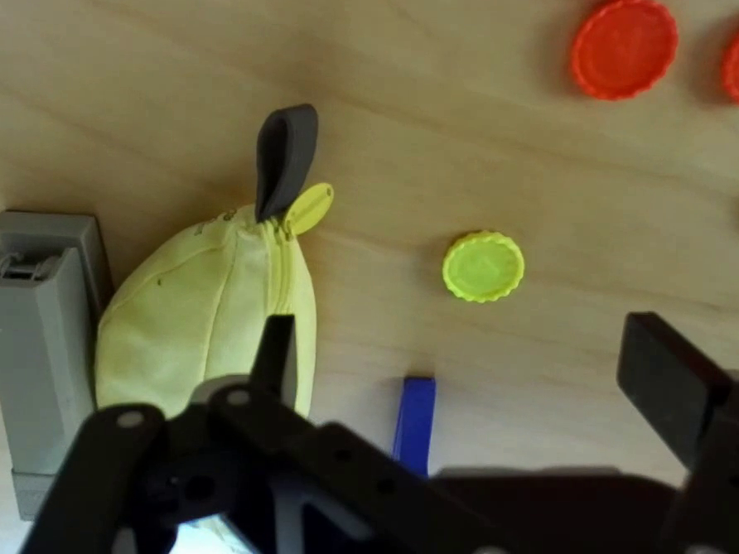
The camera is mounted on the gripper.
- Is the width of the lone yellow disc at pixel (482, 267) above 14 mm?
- yes
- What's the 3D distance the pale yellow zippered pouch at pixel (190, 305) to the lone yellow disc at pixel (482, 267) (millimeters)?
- 115 mm
